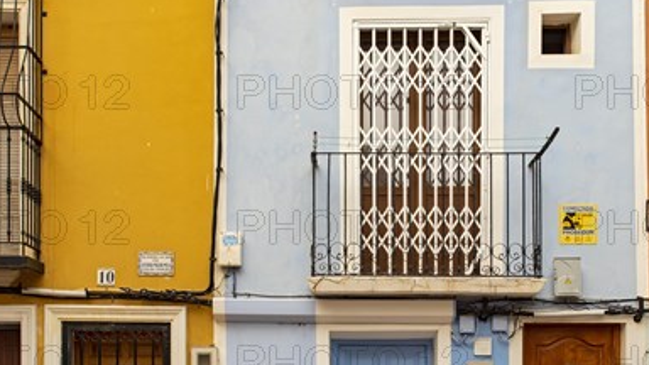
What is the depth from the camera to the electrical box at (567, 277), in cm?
661.3
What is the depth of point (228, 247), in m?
6.61
